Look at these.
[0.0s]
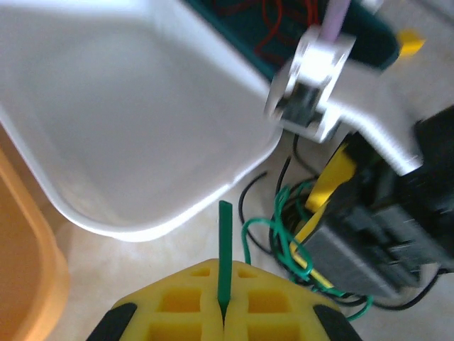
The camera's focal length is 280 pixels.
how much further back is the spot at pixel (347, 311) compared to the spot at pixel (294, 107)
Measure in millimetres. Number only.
69
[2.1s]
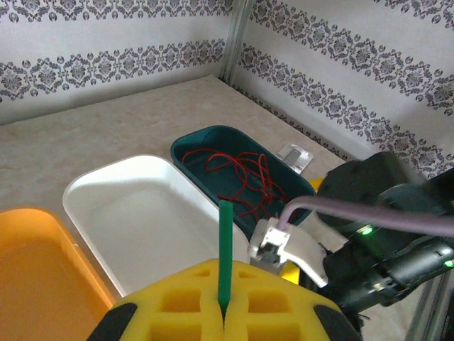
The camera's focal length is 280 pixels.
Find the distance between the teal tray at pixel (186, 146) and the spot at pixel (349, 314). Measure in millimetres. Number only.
358
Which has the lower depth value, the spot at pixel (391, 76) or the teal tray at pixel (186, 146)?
teal tray at pixel (186, 146)
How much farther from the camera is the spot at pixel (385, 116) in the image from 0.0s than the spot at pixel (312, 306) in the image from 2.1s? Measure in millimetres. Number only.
64
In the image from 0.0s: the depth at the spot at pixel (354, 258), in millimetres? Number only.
144
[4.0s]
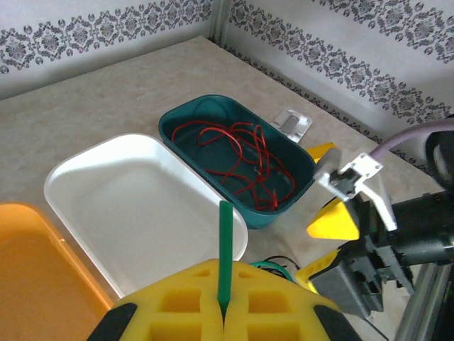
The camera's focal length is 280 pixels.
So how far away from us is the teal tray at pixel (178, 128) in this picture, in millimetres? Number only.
479
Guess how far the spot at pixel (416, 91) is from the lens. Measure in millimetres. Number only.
571
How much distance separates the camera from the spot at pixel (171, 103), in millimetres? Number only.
572
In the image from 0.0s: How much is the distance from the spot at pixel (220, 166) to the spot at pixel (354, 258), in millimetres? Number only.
132
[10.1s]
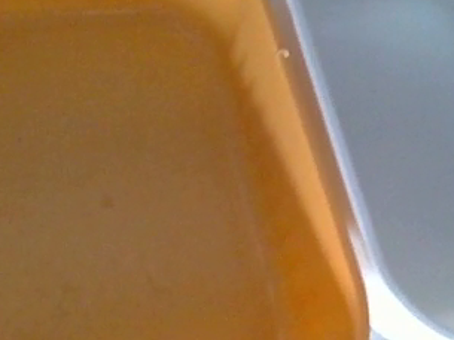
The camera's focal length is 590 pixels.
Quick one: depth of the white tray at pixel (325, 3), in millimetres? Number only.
352
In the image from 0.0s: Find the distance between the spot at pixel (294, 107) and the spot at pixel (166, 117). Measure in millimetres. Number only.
150
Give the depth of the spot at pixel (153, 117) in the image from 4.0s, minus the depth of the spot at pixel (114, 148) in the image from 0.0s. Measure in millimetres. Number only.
299
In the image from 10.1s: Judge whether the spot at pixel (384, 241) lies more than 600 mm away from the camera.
Nope
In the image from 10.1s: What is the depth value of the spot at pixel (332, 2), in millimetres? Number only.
353
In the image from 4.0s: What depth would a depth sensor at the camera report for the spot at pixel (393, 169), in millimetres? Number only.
560
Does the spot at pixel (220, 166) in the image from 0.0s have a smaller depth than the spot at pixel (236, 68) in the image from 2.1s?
Yep
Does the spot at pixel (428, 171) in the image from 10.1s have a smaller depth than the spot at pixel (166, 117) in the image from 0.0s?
Nope
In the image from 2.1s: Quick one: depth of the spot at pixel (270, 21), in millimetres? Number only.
746
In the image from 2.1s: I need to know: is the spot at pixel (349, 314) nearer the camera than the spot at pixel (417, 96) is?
Yep
